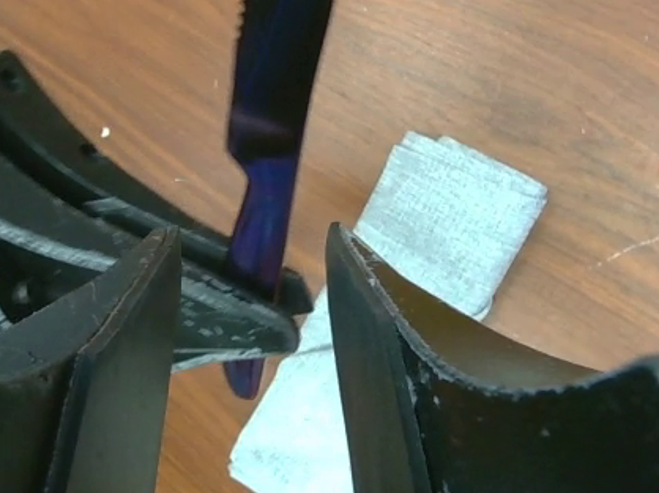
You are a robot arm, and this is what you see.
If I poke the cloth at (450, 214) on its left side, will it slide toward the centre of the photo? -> no
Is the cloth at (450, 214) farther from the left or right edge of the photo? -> left
